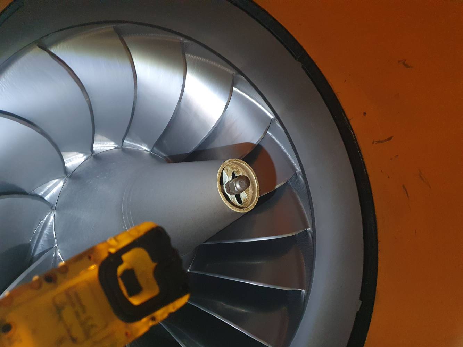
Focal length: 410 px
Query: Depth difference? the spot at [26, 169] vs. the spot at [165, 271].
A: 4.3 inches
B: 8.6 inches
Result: A
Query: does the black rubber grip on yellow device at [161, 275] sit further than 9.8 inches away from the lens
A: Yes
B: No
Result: A
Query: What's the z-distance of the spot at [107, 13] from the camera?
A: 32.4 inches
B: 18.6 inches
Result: B
